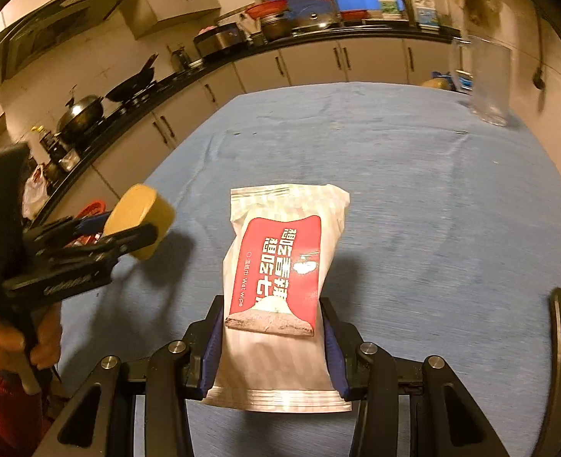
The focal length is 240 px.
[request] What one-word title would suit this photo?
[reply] Kitchen
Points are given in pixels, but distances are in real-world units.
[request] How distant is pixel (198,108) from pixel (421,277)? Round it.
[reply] 53 inches
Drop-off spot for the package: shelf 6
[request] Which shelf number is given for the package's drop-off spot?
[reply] The package should go on shelf 6.
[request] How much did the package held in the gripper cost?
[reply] Can't tell from the photo
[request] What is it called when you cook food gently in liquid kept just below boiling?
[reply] Simmering
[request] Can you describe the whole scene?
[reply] A black gripper holds a pale, shiny package with a red label above a blue-grey surface. On the left, another dark gripper holds a small yellowish block near a person's hand. Behind them is a kitchen counter with a dark top, light cabinets, pans and other items.
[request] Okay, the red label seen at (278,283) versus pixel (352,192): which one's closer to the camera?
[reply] The red label seen at (278,283)
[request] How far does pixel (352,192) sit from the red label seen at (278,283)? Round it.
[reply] 6 inches
